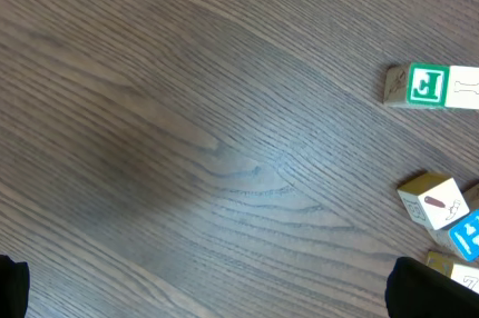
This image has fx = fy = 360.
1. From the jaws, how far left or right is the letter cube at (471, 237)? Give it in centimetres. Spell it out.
twenty-one centimetres right
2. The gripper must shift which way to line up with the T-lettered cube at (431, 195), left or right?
right
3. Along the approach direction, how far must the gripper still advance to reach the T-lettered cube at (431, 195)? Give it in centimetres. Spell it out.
sixteen centimetres
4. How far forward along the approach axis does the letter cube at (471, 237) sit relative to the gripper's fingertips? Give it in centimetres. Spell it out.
fourteen centimetres
